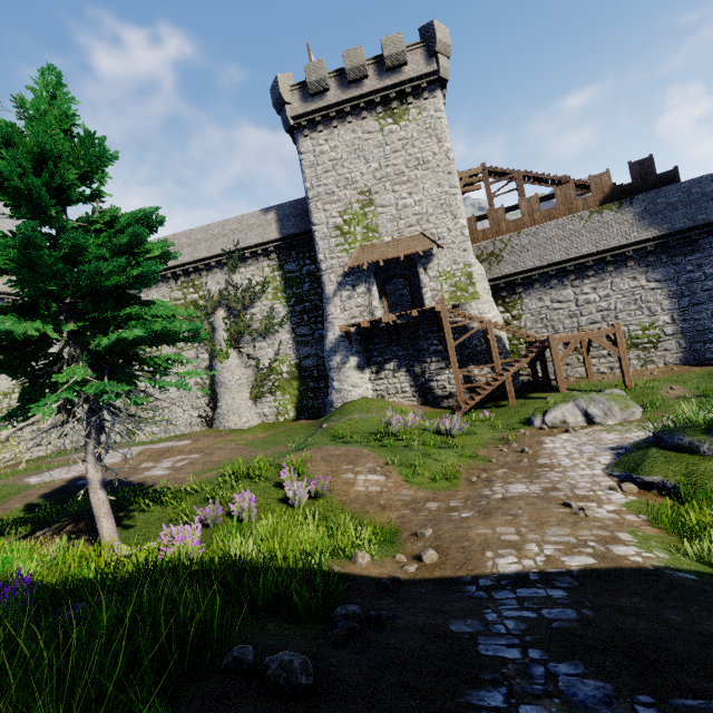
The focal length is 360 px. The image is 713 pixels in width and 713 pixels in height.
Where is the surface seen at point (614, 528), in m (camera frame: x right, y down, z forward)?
(4.41, 2.95, 6.10)

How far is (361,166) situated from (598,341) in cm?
1746

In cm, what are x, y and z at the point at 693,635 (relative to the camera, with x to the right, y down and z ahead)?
(289, 239, 305)

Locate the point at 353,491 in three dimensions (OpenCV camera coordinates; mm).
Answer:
(-75, 3625, 9547)

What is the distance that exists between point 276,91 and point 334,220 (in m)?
9.24

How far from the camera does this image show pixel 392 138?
23.0m

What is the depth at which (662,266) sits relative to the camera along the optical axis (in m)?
20.5

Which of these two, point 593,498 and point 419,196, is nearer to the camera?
point 593,498

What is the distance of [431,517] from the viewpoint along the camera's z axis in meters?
7.74

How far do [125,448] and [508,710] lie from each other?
29.1m

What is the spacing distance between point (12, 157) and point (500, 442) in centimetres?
1513

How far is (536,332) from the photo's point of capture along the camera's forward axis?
76.8 ft

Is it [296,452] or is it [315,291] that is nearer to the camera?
[296,452]

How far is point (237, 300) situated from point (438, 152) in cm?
1756

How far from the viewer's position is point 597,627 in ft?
10.8

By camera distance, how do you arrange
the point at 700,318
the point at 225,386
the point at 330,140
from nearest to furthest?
1. the point at 700,318
2. the point at 330,140
3. the point at 225,386

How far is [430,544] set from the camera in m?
6.38

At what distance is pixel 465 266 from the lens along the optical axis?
2225cm

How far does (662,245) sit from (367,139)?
1878cm

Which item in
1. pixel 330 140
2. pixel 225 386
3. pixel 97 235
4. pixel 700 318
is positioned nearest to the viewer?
pixel 97 235

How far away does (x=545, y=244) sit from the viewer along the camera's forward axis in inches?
885

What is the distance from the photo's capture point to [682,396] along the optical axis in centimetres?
1459

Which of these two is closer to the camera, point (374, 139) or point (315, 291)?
point (374, 139)
